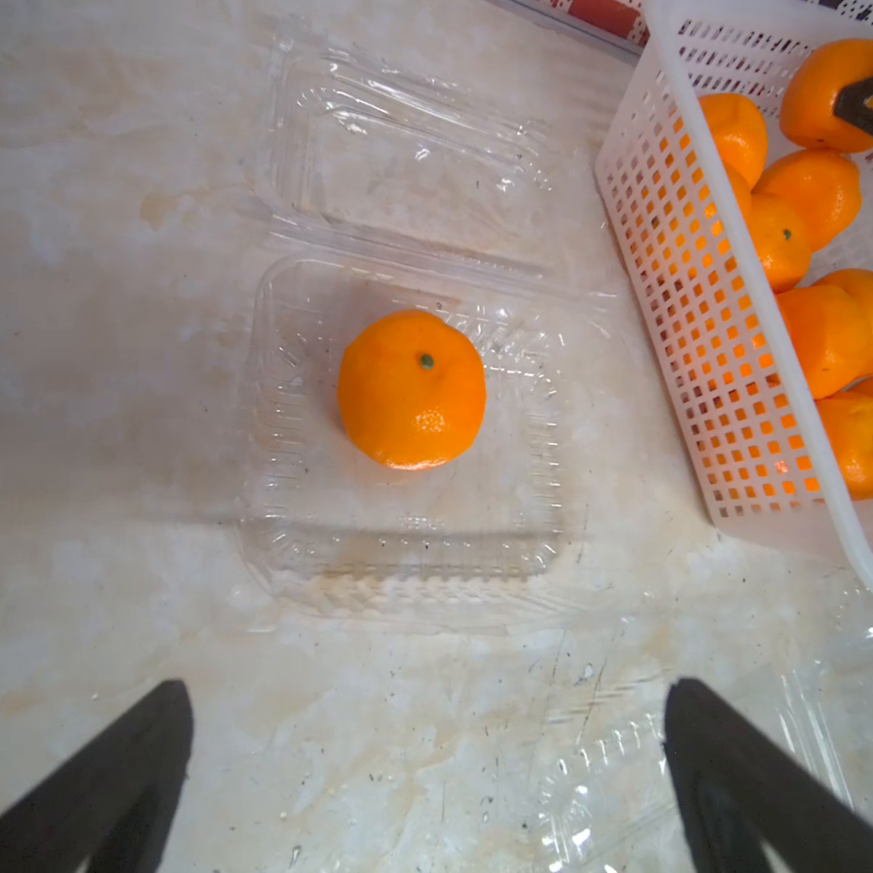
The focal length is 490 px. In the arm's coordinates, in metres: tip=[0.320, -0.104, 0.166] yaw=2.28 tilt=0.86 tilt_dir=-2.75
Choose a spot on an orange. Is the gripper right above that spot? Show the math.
Orange: at (412, 386)
Going straight down, the gripper lands at: (318, 653)
Gap right in the picture ~ 0.027 m
Gap up in the picture ~ 0.105 m
Picture right, in the arm's axes = (cos(yaw), sin(yaw)) = (cos(2.28), sin(2.28)) = (-0.651, 0.759)
Picture up, in the arm's axes = (-sin(yaw), cos(yaw)) = (-0.759, -0.651)
Move = gap right * picture right + gap up * picture up = 0.027 * (-0.651, 0.759) + 0.105 * (-0.759, -0.651) = (-0.097, -0.048) m
Target = tip + move = (0.320, -0.104) + (-0.097, -0.048) = (0.223, -0.152) m
Distance to move = sqrt((-0.097)**2 + (-0.048)**2) = 0.108 m
Lined up (within 0.02 m)? 0.108 >= 0.02, so no
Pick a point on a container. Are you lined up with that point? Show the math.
Container: at (407, 186)
Going straight down, the gripper lands at: (318, 653)
Gap right in the picture ~ 0.037 m
Gap up in the picture ~ 0.255 m
Picture right, in the arm's axes = (cos(yaw), sin(yaw)) = (cos(2.28), sin(2.28)) = (-0.651, 0.759)
Picture up, in the arm's axes = (-sin(yaw), cos(yaw)) = (-0.759, -0.651)
Move = gap right * picture right + gap up * picture up = 0.037 * (-0.651, 0.759) + 0.255 * (-0.759, -0.651) = (-0.218, -0.138) m
Target = tip + move = (0.320, -0.104) + (-0.218, -0.138) = (0.102, -0.242) m
Distance to move = sqrt((-0.218)**2 + (-0.138)**2) = 0.258 m
Lined up (within 0.02 m)? 0.258 >= 0.02, so no
